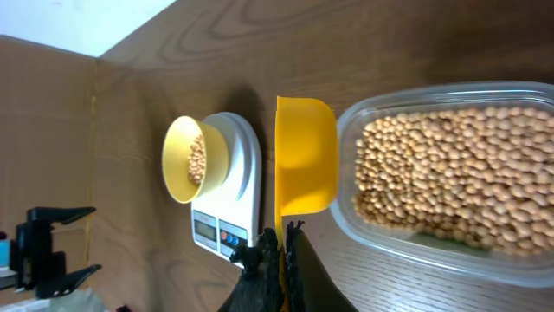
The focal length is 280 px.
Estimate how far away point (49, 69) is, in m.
0.90
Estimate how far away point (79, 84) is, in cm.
95.3
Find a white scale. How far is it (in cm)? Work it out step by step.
Location: (226, 208)
Edges: (222, 257), (230, 113)
Size in pixels = √((230 - 222)² + (257 - 113)²) = 144 px
True size ≈ 21.9 cm
Distance = focal length · true size / size in pixels = 280 · 21.9 / 144 = 42.6 cm
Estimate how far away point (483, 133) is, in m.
0.18
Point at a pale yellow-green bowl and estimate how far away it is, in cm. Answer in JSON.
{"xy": [185, 128], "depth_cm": 41.1}
